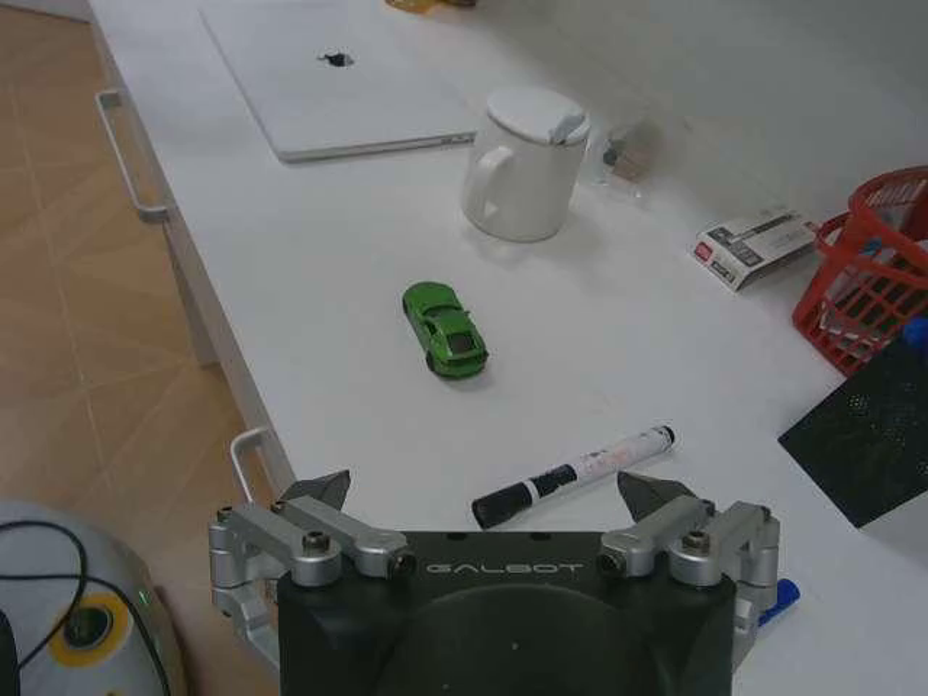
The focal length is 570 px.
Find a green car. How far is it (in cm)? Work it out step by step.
Pixel: (445, 329)
Edges: (418, 341), (470, 318)
Size in the image = √((470 − 418)² + (341 − 318)²) = 57 px
True size ≈ 3.8 cm
Depth = focal length × true size ÷ size in the image = 570 × 3.8 ÷ 57 = 38.0 cm
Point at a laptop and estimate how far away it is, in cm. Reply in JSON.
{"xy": [341, 87], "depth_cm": 56.6}
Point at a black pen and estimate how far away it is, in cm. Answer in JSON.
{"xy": [573, 474], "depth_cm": 33.3}
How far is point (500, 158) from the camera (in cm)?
41.6
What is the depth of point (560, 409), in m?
0.377
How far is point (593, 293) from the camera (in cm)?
45.6
